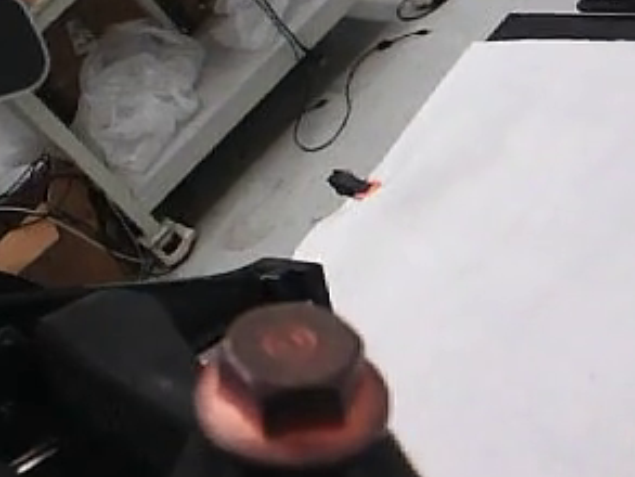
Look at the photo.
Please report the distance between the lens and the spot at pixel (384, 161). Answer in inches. 32.4
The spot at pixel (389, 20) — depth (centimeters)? 257.9
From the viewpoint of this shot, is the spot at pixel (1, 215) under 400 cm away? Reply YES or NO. YES
